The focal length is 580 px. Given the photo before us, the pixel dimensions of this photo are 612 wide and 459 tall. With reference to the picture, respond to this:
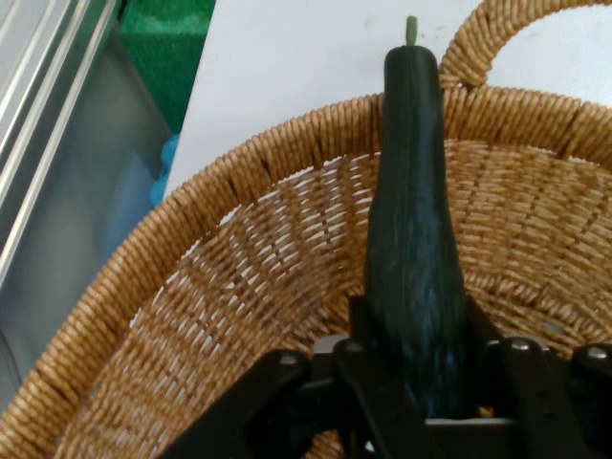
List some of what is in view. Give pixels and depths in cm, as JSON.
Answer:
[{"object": "dark green cucumber", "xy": [416, 240], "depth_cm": 16.7}, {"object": "wicker basket", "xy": [240, 176], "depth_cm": 21.8}]

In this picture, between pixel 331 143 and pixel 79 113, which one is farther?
pixel 79 113

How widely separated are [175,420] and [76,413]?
4.4 centimetres

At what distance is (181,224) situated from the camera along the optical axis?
0.697ft

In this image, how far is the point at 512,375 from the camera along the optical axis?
0.12 metres

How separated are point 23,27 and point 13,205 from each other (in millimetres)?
150

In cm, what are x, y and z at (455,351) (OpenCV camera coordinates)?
(4.0, 3.3, 15.6)

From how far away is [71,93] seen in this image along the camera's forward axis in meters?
0.46

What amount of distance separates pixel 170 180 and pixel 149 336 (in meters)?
0.14

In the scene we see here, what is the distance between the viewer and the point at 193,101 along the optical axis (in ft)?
1.19

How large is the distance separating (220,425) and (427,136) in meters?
0.12

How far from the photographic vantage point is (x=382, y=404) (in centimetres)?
10.9

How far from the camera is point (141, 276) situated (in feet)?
0.68

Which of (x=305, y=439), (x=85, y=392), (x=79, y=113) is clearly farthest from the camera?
(x=79, y=113)

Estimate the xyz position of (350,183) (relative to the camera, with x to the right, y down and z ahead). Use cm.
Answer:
(1.8, -1.9, 24.0)

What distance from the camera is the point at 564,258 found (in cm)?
24.4

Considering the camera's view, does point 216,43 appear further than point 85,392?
Yes

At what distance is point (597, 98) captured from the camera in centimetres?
32.7
